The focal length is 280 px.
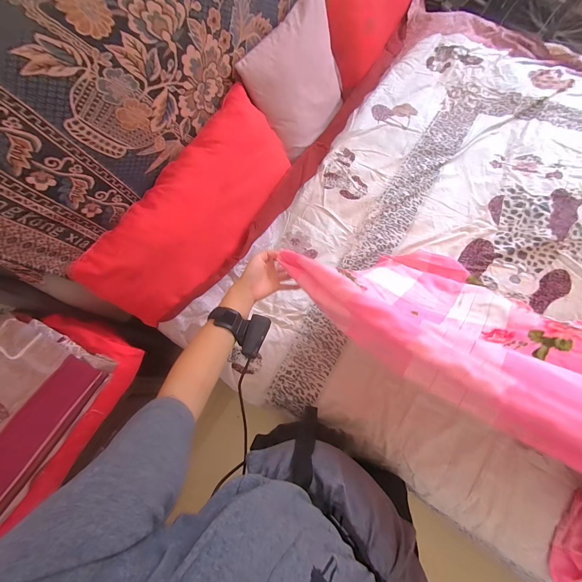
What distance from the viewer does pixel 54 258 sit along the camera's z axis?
627mm

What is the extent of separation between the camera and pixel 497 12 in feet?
5.559

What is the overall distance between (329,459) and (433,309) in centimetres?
45.7

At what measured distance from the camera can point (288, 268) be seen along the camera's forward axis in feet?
1.740

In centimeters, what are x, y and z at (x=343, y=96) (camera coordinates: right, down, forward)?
(21.8, -81.8, 117.2)

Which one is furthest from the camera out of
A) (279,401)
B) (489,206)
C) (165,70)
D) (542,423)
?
(489,206)

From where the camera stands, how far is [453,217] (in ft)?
3.098

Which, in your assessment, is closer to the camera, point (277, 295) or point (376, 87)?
point (277, 295)

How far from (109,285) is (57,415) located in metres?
0.287

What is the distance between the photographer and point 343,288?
478 mm

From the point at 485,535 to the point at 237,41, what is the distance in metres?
1.471

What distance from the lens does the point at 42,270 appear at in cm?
61.8

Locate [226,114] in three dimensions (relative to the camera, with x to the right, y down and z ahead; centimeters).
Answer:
(-18.0, -49.3, 78.2)

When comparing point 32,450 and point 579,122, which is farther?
point 579,122

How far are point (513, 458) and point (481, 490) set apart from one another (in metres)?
0.125

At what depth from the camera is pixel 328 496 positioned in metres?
0.359

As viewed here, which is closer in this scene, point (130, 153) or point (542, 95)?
point (130, 153)

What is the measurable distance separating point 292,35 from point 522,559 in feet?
5.071

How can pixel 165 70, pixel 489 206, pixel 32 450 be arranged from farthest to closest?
pixel 489 206 → pixel 165 70 → pixel 32 450

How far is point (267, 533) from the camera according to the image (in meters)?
0.207

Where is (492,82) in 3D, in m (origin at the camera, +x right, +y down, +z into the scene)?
(0.822, -0.852, 1.140)

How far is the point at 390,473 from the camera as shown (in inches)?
30.64

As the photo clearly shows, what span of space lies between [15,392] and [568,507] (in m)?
1.307
